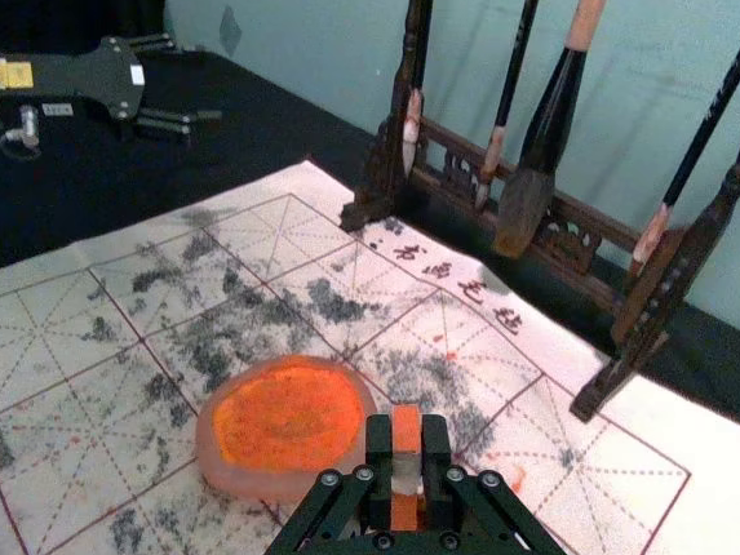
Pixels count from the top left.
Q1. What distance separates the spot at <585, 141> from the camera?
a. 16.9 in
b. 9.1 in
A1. a

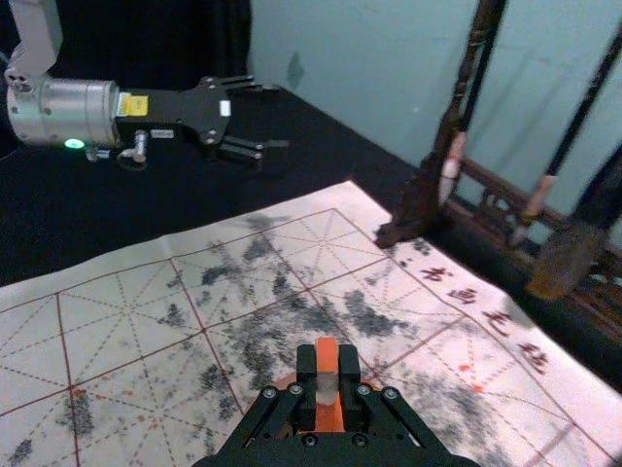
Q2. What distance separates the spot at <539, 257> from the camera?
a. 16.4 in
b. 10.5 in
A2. b

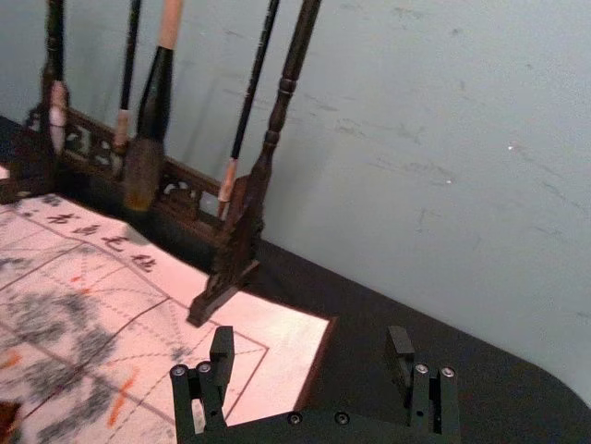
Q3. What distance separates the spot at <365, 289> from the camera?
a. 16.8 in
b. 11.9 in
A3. a

